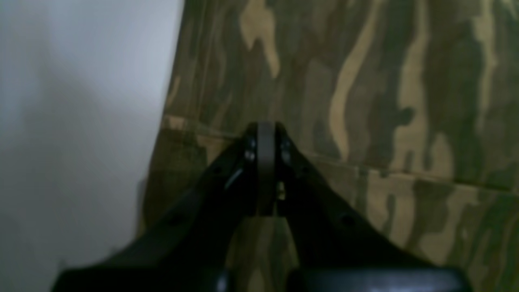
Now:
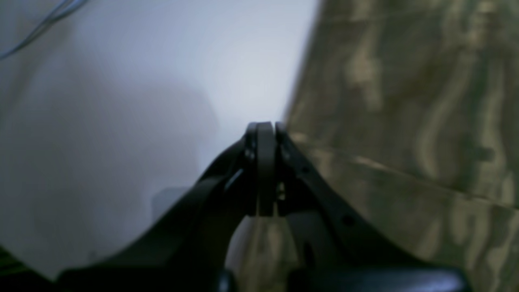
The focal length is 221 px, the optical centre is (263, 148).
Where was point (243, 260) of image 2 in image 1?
hidden
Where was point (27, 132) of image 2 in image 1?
out of view
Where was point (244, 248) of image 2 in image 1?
hidden
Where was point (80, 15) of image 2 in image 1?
out of view
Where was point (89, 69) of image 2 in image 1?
out of view
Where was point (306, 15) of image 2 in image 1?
out of view
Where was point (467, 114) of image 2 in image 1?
[394, 63]
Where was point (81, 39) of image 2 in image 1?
out of view
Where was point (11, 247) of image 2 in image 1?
out of view
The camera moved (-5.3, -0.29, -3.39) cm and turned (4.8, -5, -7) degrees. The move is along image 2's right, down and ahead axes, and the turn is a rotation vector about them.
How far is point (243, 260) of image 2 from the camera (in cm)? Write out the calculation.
Match in image 1: hidden, so can't triangulate
Depth ~ 16.4 cm
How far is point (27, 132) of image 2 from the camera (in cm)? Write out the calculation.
Match in image 1: out of view, so can't triangulate
Depth ~ 20.4 cm
